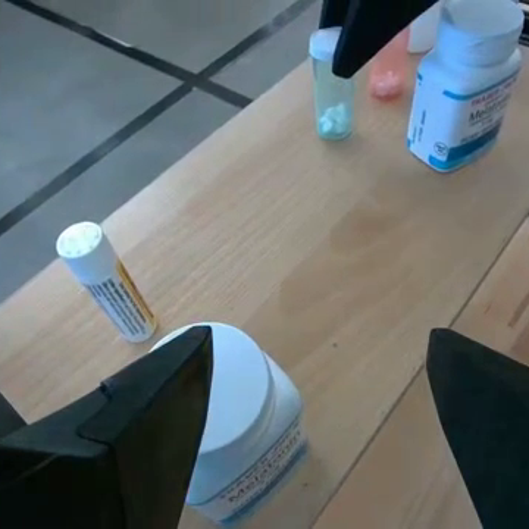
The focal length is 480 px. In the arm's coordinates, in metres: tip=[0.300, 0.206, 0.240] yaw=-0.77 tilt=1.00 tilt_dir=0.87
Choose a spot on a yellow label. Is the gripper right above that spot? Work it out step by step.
Yellow label: at (132, 291)
Spot straight below the gripper: (337, 472)
Offset right in the picture ~ -0.085 m
Offset up in the picture ~ 0.068 m
Picture right, in the arm's axes = (cos(yaw), sin(yaw)) = (cos(-0.77), sin(-0.77)) = (0.718, -0.696)
Picture up, in the arm's axes = (-sin(yaw), cos(yaw)) = (0.696, 0.718)
Move = offset right * picture right + offset up * picture up = -0.085 * (0.718, -0.696) + 0.068 * (0.696, 0.718) = (-0.014, 0.108) m
New position = tip + move = (0.300, 0.206) + (-0.014, 0.108) = (0.286, 0.314) m
Length of the move = sqrt((-0.014)**2 + 0.108**2) = 0.109 m
Lined up (within 0.02 m)? 0.109 >= 0.02, so no
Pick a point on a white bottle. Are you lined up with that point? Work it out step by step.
White bottle: at (241, 428)
Spot straight below the gripper: (337, 472)
Offset right in the picture ~ -0.024 m
Offset up in the picture ~ -0.010 m (measured parallel to the ground, though from here the point appears above the landing spot)
Picture right, in the arm's axes = (cos(yaw), sin(yaw)) = (cos(-0.77), sin(-0.77)) = (0.718, -0.696)
Picture up, in the arm's axes = (-sin(yaw), cos(yaw)) = (0.696, 0.718)
Move = offset right * picture right + offset up * picture up = -0.024 * (0.718, -0.696) + (-0.010) * (0.696, 0.718) = (-0.024, 0.010) m
New position = tip + move = (0.300, 0.206) + (-0.024, 0.010) = (0.276, 0.216) m
Length of the move = sqrt((-0.024)**2 + 0.010**2) = 0.026 m
Lined up (within 0.02 m)? 0.026 >= 0.02, so no
